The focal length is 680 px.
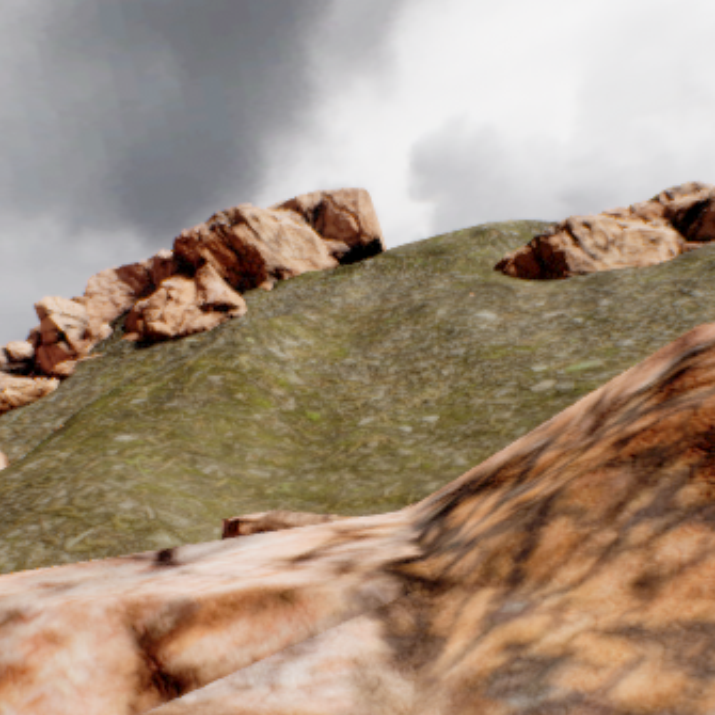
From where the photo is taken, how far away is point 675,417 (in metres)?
3.73

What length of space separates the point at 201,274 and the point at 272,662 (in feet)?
271

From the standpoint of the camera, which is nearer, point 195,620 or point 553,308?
point 195,620

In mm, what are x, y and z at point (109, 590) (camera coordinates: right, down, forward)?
(-1574, 1486, 4169)

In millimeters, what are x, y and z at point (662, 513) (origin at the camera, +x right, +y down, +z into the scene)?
(1426, 738, 3083)

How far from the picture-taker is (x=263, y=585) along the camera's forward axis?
400 centimetres

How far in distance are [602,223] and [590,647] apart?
66.3 m

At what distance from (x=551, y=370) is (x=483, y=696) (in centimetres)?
3410

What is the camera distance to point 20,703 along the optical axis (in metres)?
3.59

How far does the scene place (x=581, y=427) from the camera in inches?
186

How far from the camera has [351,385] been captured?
41.7 m

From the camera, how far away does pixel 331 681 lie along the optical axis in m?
2.94

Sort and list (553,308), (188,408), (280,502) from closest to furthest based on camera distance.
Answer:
1. (280,502)
2. (188,408)
3. (553,308)

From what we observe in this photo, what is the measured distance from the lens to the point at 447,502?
5218mm

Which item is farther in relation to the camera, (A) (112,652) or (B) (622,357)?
(B) (622,357)

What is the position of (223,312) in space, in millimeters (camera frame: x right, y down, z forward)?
(-14626, -4220, 76698)

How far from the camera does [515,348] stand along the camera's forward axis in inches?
1626

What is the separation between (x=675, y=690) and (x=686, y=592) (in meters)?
0.53

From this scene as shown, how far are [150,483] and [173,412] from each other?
1084cm

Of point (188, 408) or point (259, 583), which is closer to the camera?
point (259, 583)

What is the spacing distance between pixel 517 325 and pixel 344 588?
4507 centimetres

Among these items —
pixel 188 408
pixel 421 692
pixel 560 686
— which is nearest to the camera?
pixel 560 686

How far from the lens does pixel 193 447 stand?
30.7m
